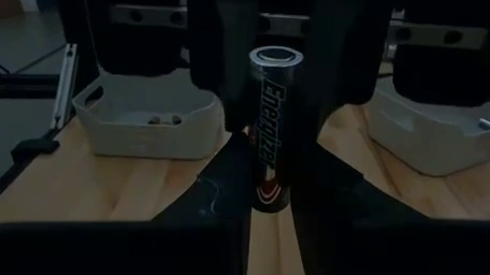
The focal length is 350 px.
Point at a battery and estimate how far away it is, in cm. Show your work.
Position in the image: (276, 60)
Edge pixels: (276, 46), (276, 211)
Size in the image = 211 - 46 = 165 px
Physical size ≈ 4.6 cm
Distance from the camera = focal length × physical size / size in the image = 350 × 4.6 / 165 = 9.8 cm
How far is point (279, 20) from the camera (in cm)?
15.7
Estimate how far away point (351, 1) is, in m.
0.13
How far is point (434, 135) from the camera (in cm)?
40.7
